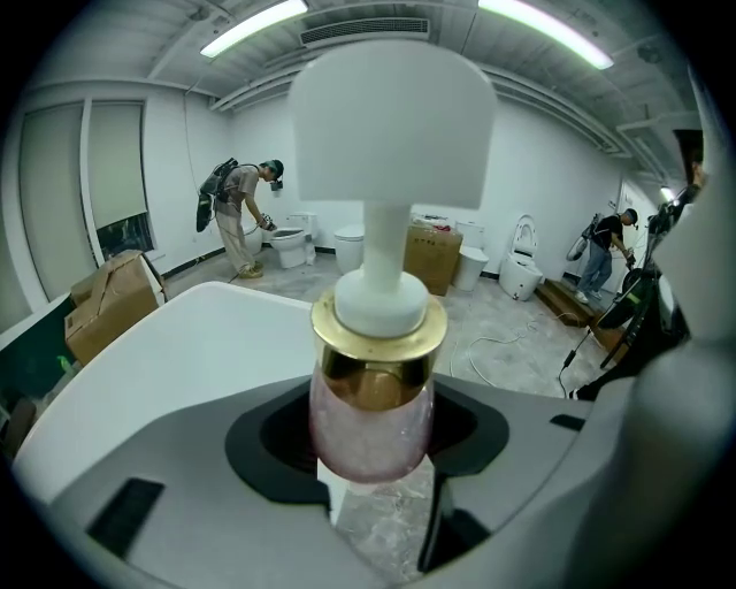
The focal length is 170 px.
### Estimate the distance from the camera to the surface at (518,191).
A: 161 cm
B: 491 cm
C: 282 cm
A

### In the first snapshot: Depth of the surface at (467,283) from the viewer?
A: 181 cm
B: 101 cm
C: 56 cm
A

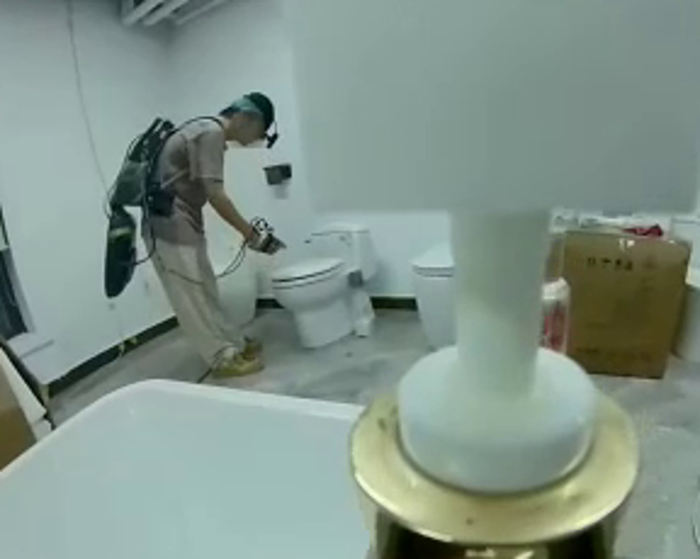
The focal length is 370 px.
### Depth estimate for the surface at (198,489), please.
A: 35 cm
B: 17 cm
A

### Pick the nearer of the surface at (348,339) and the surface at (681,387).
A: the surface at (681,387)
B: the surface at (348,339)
A

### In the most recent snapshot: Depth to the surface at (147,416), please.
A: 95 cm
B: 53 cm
B

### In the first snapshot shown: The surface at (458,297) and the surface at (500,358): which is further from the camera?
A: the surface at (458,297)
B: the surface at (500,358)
A

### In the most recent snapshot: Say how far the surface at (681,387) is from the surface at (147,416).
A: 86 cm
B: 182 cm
B

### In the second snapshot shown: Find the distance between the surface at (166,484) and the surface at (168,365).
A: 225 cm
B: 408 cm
A

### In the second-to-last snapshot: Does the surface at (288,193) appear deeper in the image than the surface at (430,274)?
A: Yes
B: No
A

